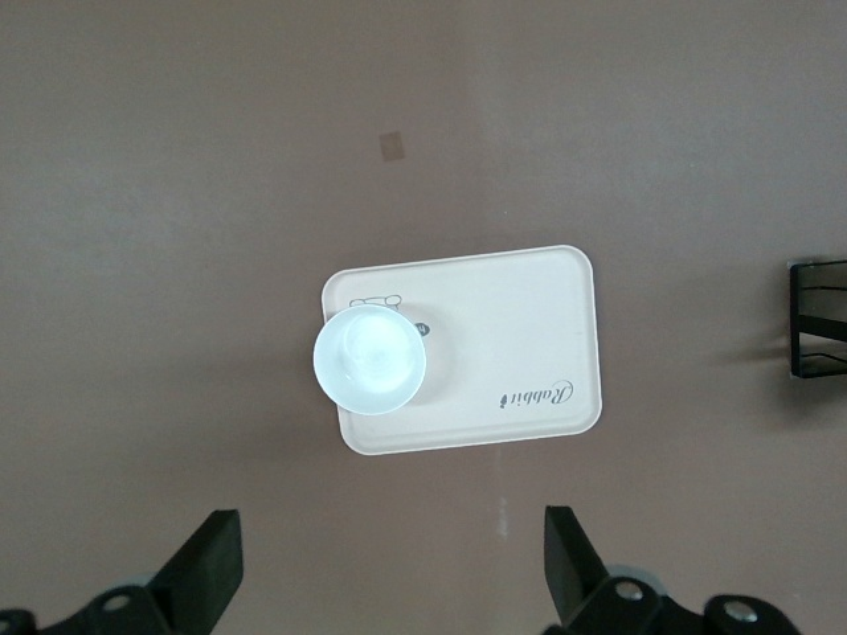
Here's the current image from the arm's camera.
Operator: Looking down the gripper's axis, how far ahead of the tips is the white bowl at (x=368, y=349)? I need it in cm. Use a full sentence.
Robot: Looking down the gripper's axis, the fingertips are behind the white bowl at (x=368, y=349) by 41.6 cm.
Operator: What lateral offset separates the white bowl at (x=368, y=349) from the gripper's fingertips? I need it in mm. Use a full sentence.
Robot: The lateral shift required before the jaws line up with the white bowl at (x=368, y=349) is 57 mm left.
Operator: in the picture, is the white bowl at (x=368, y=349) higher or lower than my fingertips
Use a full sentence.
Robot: The white bowl at (x=368, y=349) is higher in the picture.
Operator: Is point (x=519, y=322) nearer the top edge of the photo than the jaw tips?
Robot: Yes.
